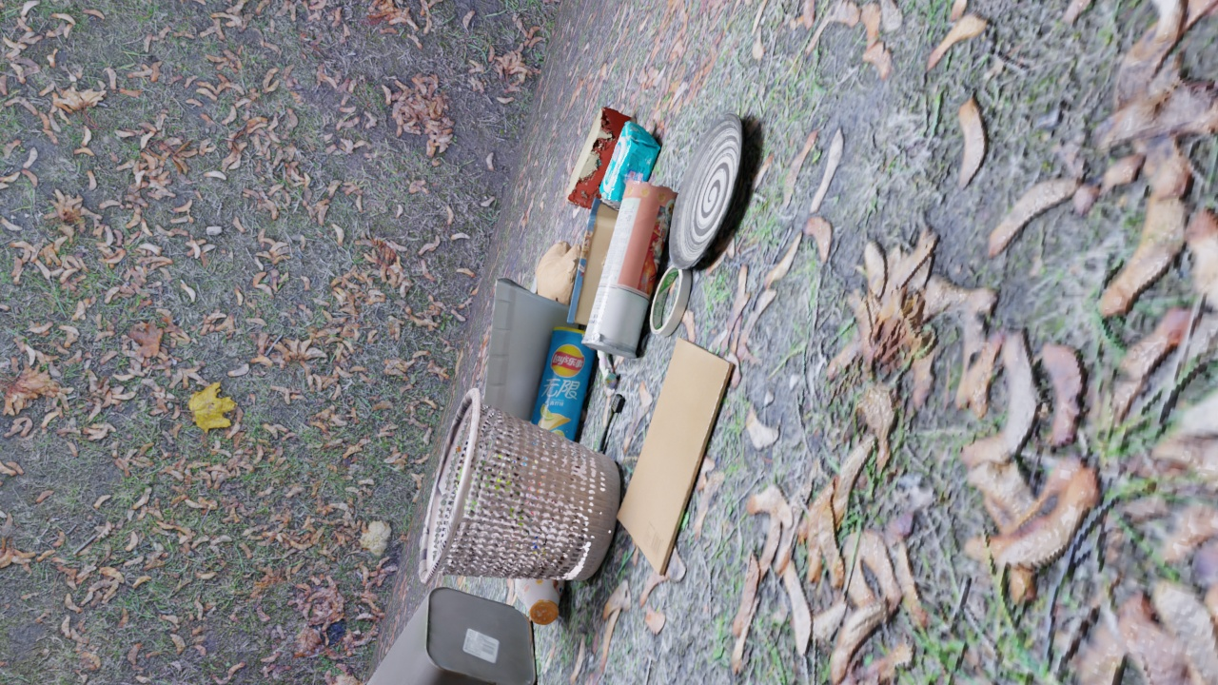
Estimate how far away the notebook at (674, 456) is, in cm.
87.5
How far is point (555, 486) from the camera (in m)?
1.128
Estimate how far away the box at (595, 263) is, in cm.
120.9
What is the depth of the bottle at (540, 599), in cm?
109.6
